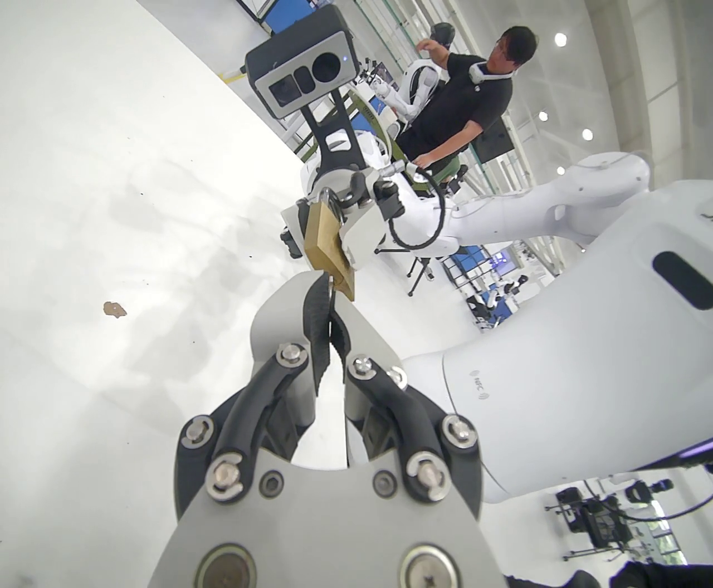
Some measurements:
The additional distance from the camera to the point at (575,111), beyond the lock located at (326,245), is 373 centimetres.
From the look of it, the point at (120,382) is 16 centimetres from the camera.
Looking at the point at (155,307) and the point at (343,337), the camera sits closer to the point at (343,337).
